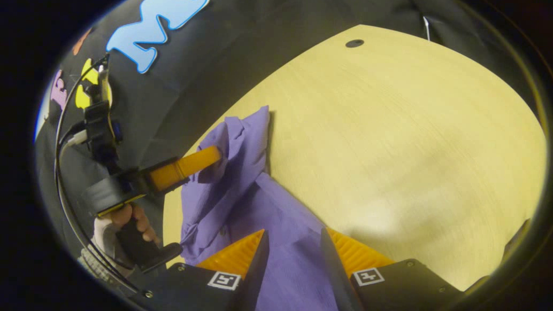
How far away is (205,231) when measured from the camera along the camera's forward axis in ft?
1.013

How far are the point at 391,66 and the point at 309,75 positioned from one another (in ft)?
0.679

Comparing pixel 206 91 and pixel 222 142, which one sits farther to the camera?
pixel 206 91

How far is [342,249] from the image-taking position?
0.097 metres

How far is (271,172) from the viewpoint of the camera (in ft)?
0.981

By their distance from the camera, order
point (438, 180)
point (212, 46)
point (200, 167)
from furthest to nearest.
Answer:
point (212, 46) > point (200, 167) > point (438, 180)

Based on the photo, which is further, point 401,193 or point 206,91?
point 206,91

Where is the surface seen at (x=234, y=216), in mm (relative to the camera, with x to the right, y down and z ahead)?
(-80, 126, 294)

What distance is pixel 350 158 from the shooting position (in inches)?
8.44

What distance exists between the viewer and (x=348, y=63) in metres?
0.313

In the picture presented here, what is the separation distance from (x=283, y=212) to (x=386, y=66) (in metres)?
0.355

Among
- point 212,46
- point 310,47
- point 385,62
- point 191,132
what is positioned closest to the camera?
point 385,62

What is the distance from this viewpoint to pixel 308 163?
257mm

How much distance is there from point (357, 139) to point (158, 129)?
0.726 meters

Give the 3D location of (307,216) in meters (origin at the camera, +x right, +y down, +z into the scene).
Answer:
(0.037, 0.086, 0.199)

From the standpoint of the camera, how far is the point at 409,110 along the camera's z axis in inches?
7.10

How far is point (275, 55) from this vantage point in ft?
1.528

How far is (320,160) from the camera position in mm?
245

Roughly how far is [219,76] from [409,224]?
0.613m

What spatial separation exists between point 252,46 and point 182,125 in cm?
42.7

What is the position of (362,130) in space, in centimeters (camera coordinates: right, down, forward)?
(12.2, -4.2, 22.1)

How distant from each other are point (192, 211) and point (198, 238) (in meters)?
0.074

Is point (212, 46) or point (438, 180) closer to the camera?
point (438, 180)
